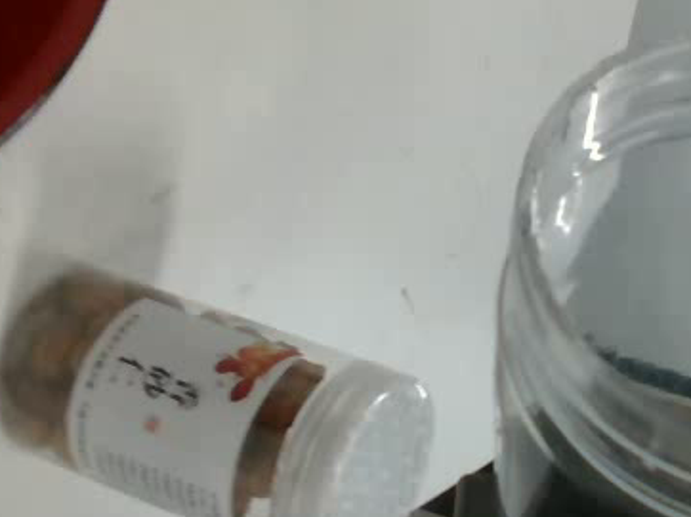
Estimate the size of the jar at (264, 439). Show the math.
Real span ≈ 13.3 cm
Endpoints: (1, 349), (416, 492)
Span in pixels = √((416 - 1)² + (492 - 349)²) = 439 px
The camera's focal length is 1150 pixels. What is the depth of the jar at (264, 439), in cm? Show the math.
Distance = focal length × real span / span in pixels = 1150 × 13.3 / 439 = 34.8 cm
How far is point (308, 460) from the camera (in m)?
0.32
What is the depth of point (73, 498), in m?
0.41
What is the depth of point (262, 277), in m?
0.47
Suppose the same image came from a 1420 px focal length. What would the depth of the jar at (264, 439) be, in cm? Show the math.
Distance = focal length × real span / span in pixels = 1420 × 13.3 / 439 = 43.0 cm
